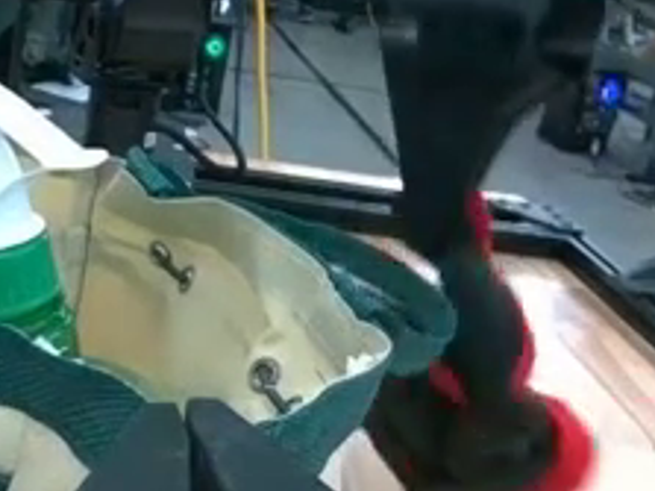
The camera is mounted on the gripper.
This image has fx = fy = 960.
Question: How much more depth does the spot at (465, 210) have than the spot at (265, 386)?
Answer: approximately 4.2 inches

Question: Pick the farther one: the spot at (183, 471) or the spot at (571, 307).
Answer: the spot at (571, 307)

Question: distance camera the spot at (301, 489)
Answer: approximately 3.2 inches

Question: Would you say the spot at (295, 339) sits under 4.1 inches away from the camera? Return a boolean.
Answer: false

